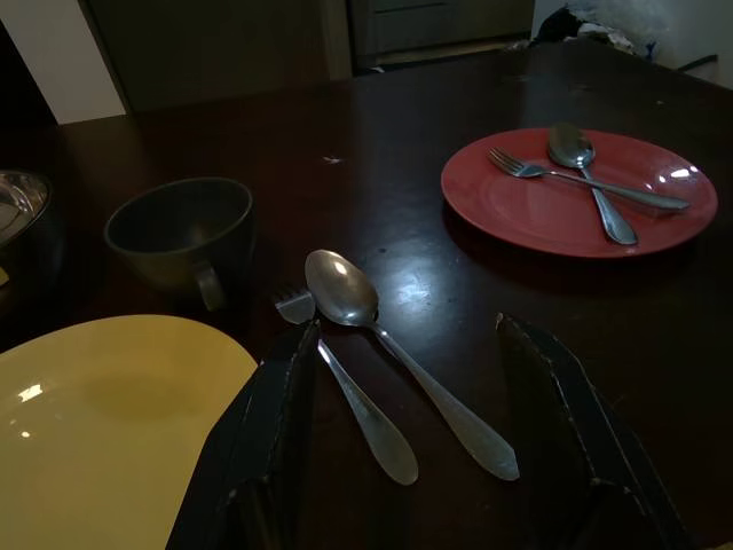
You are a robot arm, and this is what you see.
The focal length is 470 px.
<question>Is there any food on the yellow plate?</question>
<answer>No, none is visible.</answer>
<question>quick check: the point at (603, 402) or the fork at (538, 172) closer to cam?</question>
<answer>the point at (603, 402)</answer>
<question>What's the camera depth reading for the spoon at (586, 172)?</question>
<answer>around 409mm</answer>
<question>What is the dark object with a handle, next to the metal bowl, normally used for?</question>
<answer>It is a cup, normally used for holding drinks.</answer>
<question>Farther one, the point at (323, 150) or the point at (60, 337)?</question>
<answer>the point at (323, 150)</answer>
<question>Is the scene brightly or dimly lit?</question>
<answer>Dimly lit.</answer>
